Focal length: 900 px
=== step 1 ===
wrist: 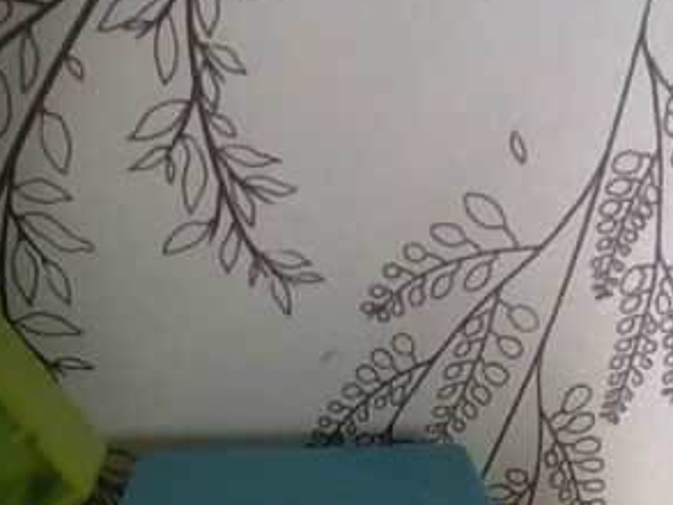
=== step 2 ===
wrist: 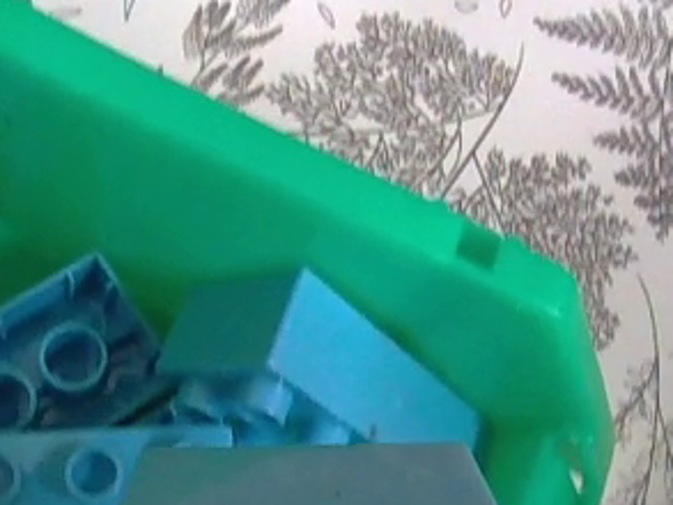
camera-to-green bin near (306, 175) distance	13.9 cm
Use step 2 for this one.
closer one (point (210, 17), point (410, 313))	Point (410, 313)
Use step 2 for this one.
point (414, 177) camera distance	23.5 cm
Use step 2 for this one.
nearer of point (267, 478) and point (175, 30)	Point (267, 478)
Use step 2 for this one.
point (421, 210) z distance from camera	14.2 cm
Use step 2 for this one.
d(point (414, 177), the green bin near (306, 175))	10.0 cm
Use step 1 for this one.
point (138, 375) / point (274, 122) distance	2.8 cm
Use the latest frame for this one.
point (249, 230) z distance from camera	14.9 cm
